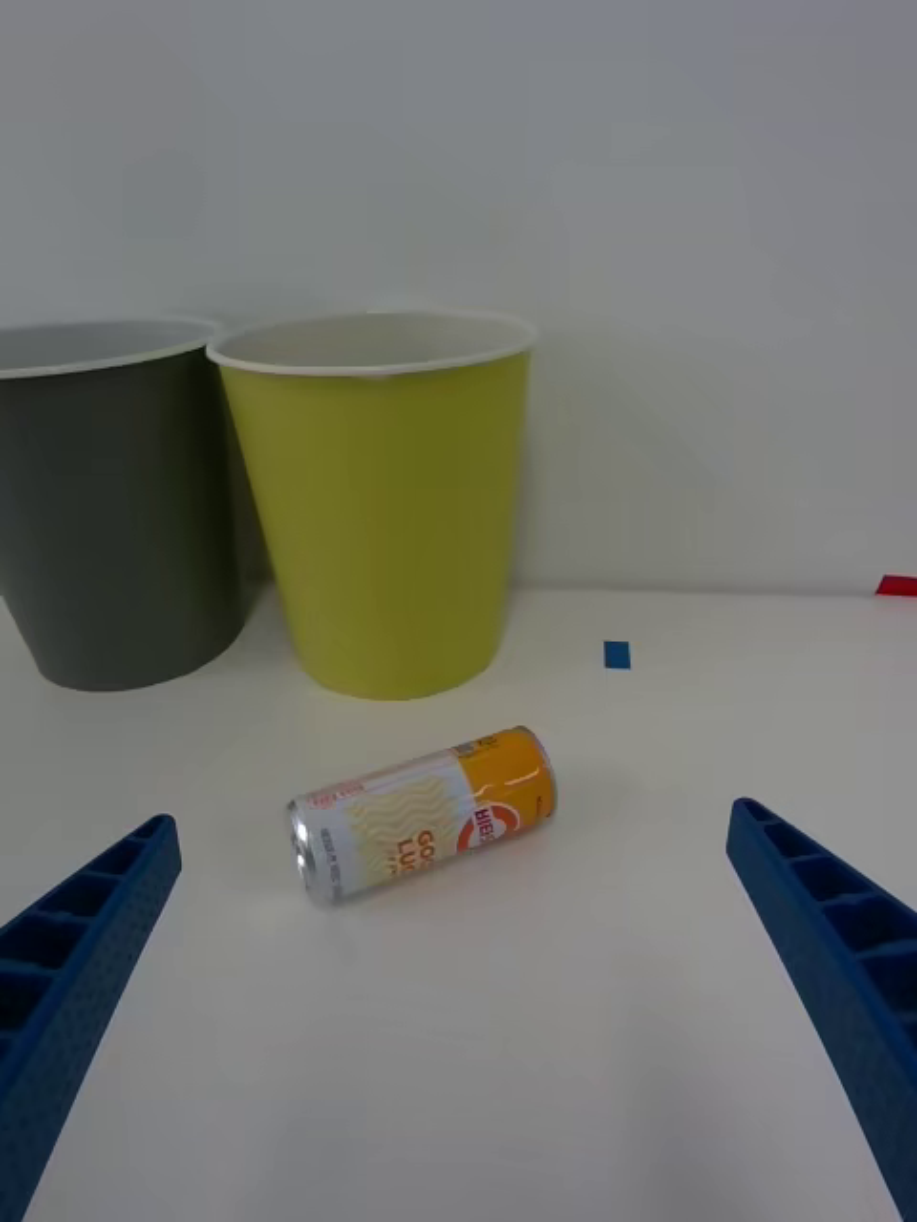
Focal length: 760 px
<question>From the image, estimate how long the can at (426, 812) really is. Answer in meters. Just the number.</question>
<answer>0.134</answer>
